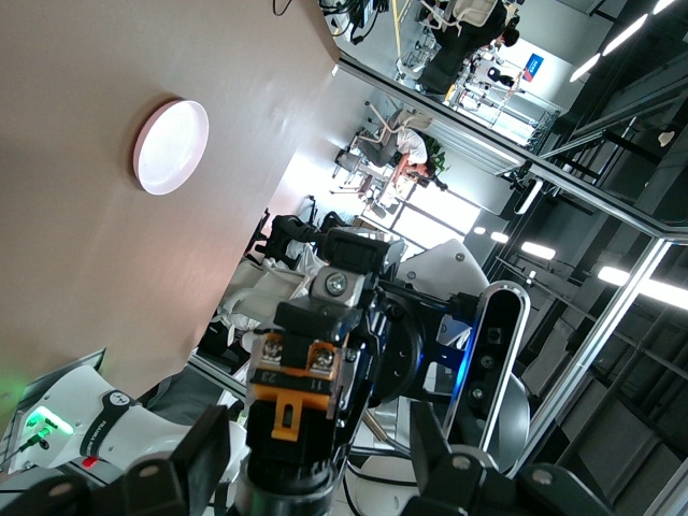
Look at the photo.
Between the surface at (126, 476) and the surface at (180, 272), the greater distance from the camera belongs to the surface at (180, 272).
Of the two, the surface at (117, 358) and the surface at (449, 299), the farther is the surface at (117, 358).
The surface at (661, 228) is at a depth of 119.4 centimeters.
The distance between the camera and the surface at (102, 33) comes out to 51.0 centimeters.
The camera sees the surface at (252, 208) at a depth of 128.4 centimeters.
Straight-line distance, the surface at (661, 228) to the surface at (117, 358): 150.2 centimeters.
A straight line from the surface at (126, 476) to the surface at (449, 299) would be 18.9 centimeters long.
